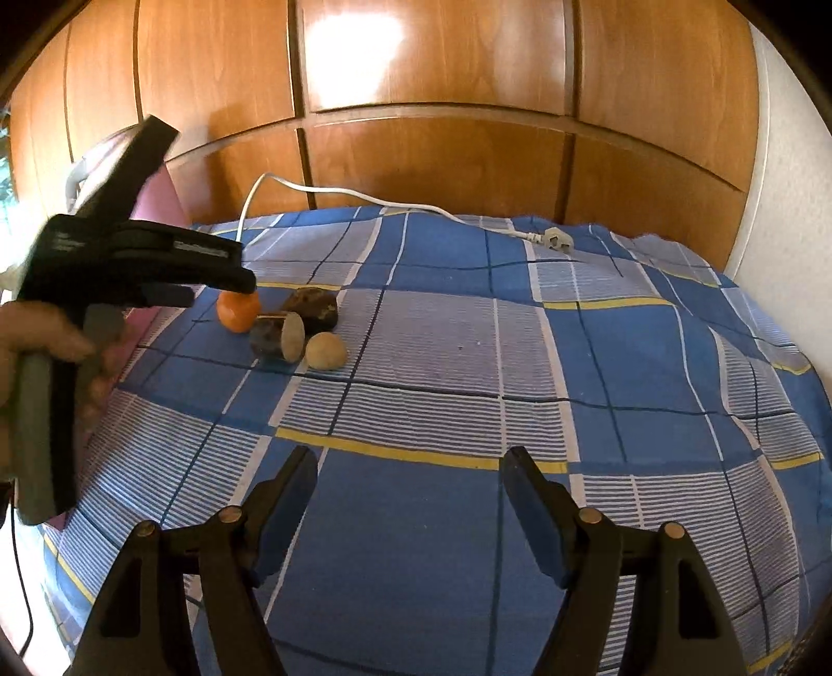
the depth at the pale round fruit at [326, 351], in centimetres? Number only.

20.0

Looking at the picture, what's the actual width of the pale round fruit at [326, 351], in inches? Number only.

1.1

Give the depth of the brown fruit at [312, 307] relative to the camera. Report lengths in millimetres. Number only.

230

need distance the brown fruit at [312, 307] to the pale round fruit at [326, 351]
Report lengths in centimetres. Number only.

5.0

